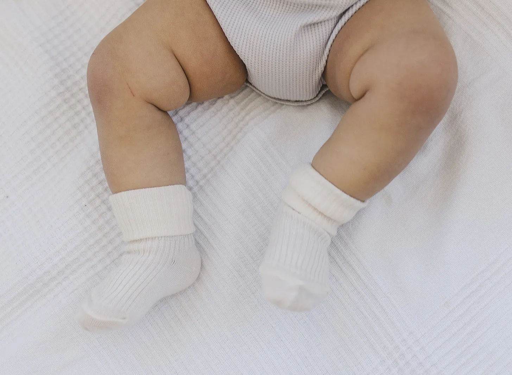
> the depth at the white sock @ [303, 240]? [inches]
approx. 19.7 inches
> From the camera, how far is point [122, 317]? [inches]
approx. 20.1 inches
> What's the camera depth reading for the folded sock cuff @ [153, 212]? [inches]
approx. 20.6 inches
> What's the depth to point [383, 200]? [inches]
approx. 22.0 inches
